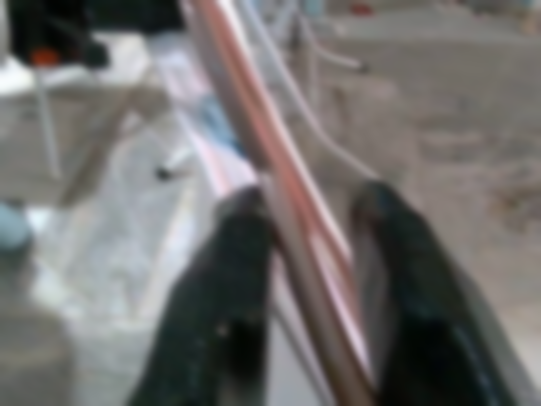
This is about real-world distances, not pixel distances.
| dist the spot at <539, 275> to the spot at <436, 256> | 105.3 centimetres. |
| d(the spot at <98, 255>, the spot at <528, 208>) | 108.3 centimetres. |
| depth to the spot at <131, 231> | 102.3 centimetres. |
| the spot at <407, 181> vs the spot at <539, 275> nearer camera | The spot at <539, 275>. |
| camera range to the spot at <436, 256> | 6.5 centimetres. |
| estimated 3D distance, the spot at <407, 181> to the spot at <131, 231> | 73.3 centimetres. |
